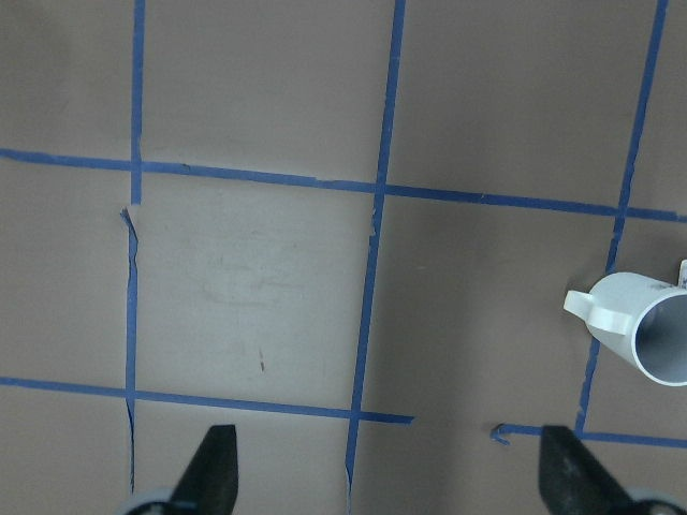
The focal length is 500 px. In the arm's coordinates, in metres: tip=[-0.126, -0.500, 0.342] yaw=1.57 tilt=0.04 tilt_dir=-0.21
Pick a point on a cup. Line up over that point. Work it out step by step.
Cup: at (633, 311)
Spot straight below the gripper: (361, 268)
Offset right in the image ~ 0.234 m
Offset up in the image ~ -0.029 m
Image right, in the arm's axes = (cos(yaw), sin(yaw)) = (cos(1.57), sin(1.57)) = (0.001, 1.000)
Image up, in the arm's axes = (-sin(yaw), cos(yaw)) = (-1.000, 0.001)
Move = offset right * image right + offset up * image up = 0.234 * (0.001, 1.000) + (-0.029) * (-1.000, 0.001) = (0.029, 0.234) m
Target = tip + move = (-0.126, -0.500) + (0.029, 0.234) = (-0.097, -0.266) m
Length of the move = sqrt(0.029**2 + 0.234**2) = 0.236 m
Already lined up (within 0.02 m)? 0.236 >= 0.02, so no
